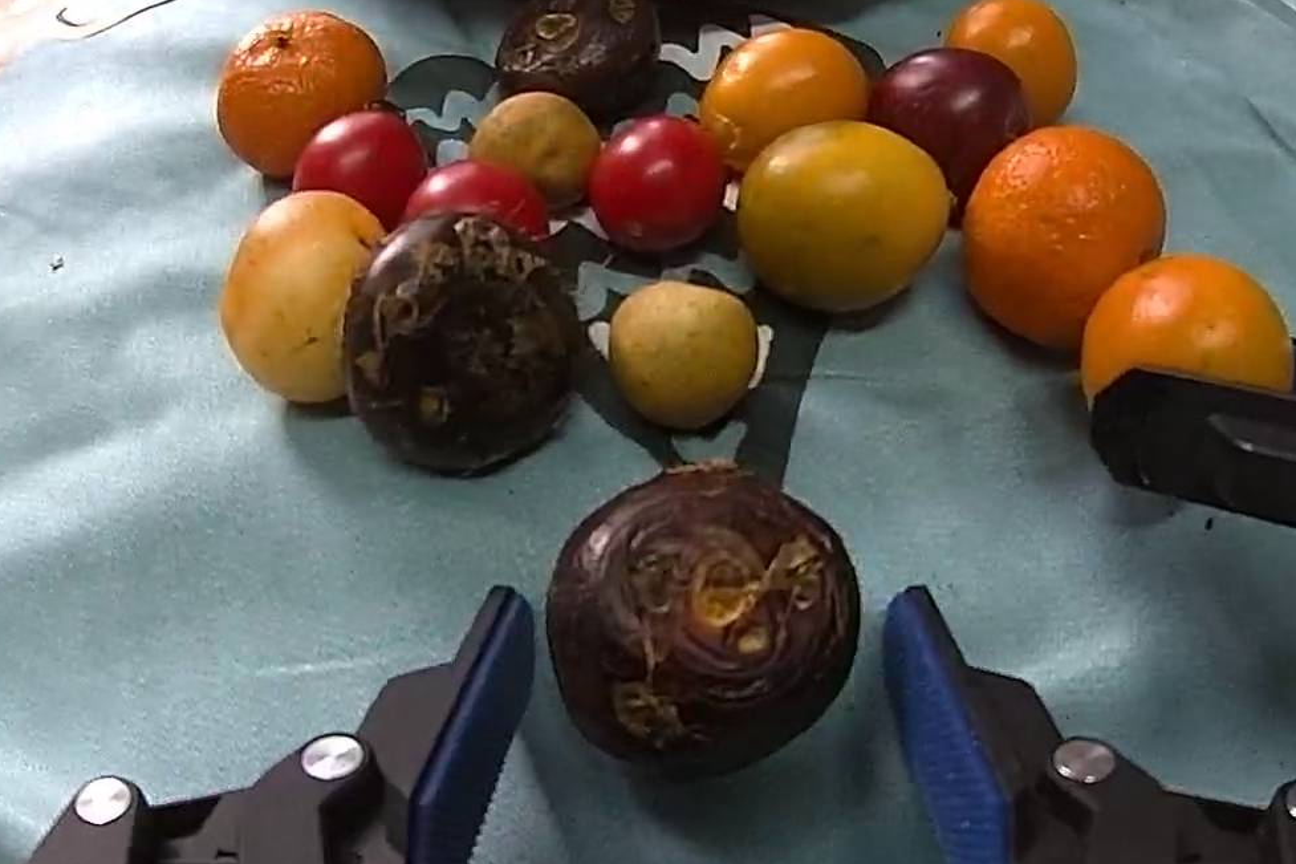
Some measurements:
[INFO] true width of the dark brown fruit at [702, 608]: 1.7 inches
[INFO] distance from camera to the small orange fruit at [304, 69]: 6.5 inches
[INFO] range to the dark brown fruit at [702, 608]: 4.1 inches
